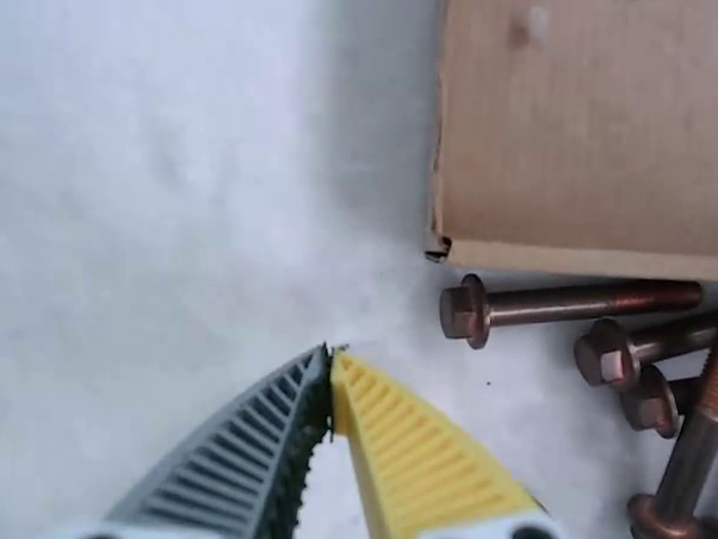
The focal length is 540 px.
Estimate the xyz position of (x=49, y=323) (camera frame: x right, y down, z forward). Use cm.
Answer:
(-8.4, 1.5, 14.7)

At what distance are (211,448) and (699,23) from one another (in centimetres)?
15.9

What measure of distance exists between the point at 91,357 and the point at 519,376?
11.9 cm

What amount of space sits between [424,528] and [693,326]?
97mm

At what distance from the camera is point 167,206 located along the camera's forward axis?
0.15m

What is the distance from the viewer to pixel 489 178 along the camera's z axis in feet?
0.48

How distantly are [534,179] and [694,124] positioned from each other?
0.148 feet

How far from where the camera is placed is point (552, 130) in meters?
0.14

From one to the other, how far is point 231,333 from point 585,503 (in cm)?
11.1

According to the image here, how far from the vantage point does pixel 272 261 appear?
0.489 ft

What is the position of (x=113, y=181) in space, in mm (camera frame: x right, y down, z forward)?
(-66, -24, 146)

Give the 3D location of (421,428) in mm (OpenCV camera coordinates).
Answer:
(12, 30, 104)

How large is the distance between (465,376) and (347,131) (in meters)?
0.08

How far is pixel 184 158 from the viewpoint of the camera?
146 mm

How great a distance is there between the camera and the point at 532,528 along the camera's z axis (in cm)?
8.0

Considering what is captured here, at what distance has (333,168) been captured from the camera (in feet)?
0.49

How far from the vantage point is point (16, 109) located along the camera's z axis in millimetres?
143

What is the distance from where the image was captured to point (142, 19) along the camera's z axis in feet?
0.47
